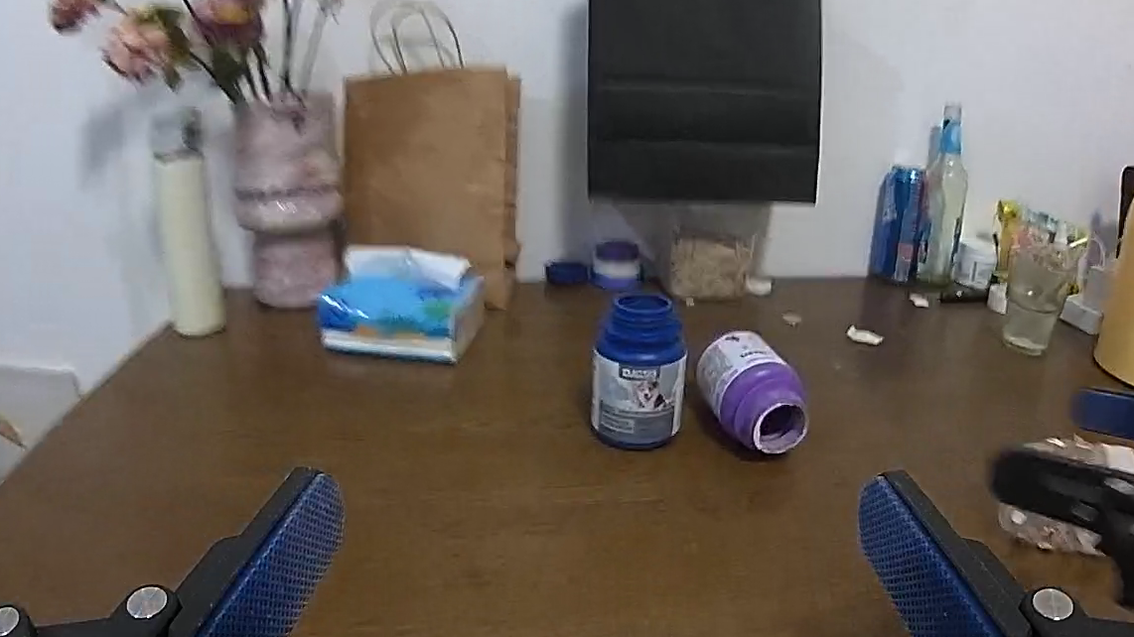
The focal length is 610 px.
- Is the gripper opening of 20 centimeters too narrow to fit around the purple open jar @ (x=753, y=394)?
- No
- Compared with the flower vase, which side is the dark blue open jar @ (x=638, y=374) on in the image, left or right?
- Right
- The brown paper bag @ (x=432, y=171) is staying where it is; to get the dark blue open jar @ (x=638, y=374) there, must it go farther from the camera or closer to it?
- Farther
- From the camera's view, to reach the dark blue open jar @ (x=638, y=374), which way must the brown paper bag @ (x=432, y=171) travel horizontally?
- Right
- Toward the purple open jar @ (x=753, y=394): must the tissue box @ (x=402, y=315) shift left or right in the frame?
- Right
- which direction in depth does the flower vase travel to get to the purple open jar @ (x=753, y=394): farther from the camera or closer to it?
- Closer
